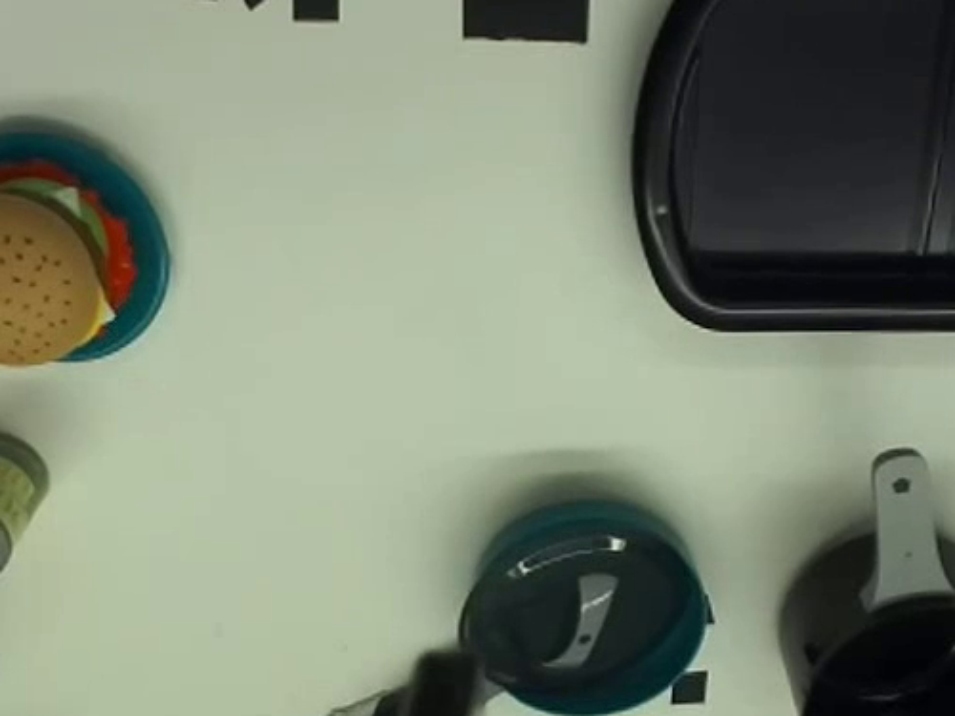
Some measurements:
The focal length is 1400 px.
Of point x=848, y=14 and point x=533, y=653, point x=533, y=653 is higher.
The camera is 57.9 centimeters above the tabletop.
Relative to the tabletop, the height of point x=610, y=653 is 2.8 centimeters.
